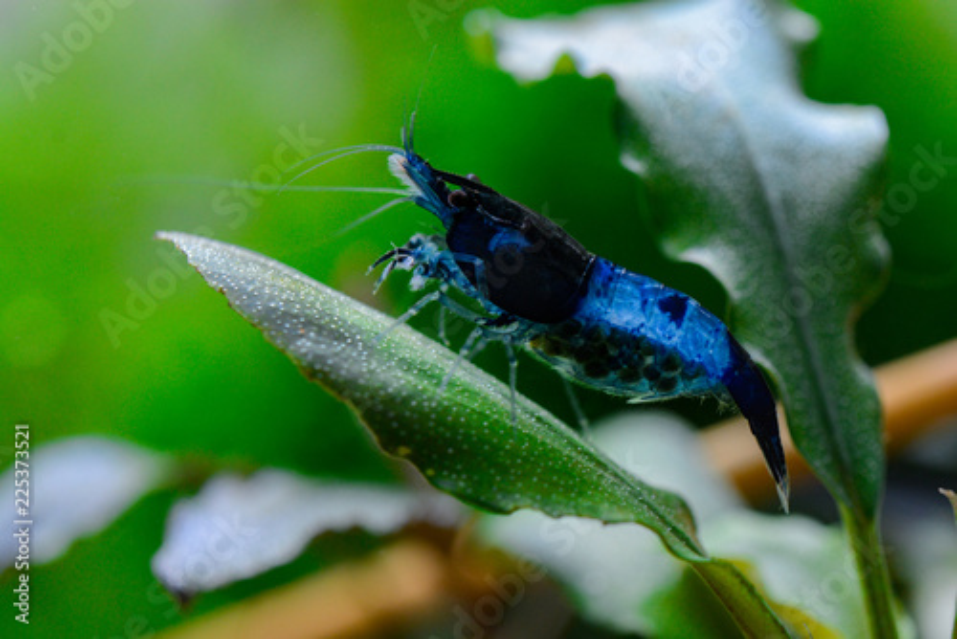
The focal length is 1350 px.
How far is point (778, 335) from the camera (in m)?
0.072
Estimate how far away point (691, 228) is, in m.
0.073
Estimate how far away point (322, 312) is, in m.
0.057
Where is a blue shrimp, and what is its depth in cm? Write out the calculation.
Location: (573, 303)
Opposite edges: (389, 165), (776, 421)
Size in pixels = sqrt((776 - 389)^2 + (421 - 165)^2) = 464 px
True size ≈ 2.2 cm
Depth = focal length * true size / size in pixels = 1350 * 2.2 / 464 = 6.4 cm
